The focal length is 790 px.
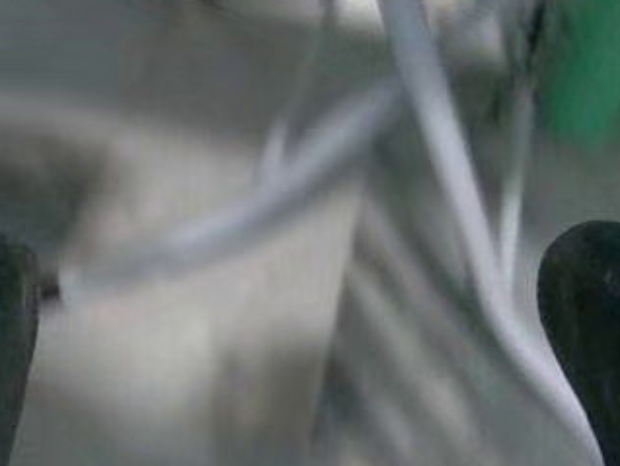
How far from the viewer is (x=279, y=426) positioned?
74.3 cm

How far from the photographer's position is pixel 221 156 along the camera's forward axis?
0.882 meters

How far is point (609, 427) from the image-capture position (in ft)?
0.296

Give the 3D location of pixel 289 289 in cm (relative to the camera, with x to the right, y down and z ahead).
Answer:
(-2.3, 5.6, 81.4)

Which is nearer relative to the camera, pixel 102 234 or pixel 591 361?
pixel 591 361

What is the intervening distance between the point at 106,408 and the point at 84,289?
0.397ft

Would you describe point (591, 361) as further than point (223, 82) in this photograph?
No

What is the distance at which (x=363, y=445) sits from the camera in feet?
2.431

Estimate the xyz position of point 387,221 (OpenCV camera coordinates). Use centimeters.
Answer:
(8.0, -1.4, 86.1)

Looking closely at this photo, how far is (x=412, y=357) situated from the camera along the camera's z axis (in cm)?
78.8

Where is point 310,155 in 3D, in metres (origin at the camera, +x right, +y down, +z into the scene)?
(-0.001, -0.062, 0.616)

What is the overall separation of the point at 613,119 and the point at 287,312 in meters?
0.403

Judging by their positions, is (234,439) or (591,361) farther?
(234,439)

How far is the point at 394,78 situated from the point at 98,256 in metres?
0.412

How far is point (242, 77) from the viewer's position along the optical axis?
940mm

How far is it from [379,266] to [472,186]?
298 mm

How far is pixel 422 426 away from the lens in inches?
29.68

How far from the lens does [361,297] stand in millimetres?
816

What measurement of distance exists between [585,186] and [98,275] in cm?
52.6

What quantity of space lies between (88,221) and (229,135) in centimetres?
18.6

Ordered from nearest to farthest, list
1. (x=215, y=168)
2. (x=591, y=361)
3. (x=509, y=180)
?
(x=591, y=361) < (x=509, y=180) < (x=215, y=168)

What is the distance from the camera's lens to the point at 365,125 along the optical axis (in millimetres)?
567

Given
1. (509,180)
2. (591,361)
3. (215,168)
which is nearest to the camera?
(591,361)
